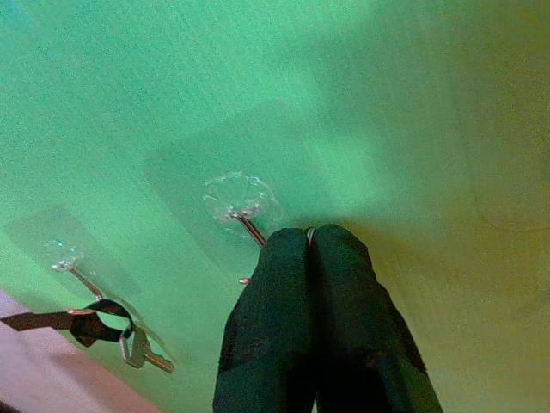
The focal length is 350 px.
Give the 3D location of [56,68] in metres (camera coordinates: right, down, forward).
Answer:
(-0.059, -0.036, 0.094)

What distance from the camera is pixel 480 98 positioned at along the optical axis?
69 mm

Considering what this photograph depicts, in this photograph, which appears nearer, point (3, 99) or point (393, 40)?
point (393, 40)

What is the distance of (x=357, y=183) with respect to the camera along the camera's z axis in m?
0.090

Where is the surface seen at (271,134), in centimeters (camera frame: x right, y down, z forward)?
(-0.1, -1.7, 8.9)

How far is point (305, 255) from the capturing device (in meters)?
0.088

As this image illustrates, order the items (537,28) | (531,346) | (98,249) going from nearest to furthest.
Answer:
(537,28) < (531,346) < (98,249)

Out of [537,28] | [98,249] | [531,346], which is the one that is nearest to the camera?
[537,28]

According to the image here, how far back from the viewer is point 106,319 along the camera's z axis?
172mm

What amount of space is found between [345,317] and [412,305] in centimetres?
6.0

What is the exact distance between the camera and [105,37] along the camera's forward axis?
0.084 meters

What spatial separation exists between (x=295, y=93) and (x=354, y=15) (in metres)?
0.020

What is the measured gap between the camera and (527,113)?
6.9 centimetres

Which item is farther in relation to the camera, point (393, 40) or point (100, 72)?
point (100, 72)

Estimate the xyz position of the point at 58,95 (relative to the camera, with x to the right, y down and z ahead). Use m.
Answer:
(-0.062, -0.031, 0.099)

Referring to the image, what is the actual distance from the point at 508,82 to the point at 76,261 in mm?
171

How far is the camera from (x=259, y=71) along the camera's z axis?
7.9 cm

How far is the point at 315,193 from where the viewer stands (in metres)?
0.096

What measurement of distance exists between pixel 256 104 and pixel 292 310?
0.160 ft

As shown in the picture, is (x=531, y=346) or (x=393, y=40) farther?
(x=531, y=346)

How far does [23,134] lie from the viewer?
0.114 m

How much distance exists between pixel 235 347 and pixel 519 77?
0.073m

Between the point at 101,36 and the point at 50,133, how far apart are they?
43mm
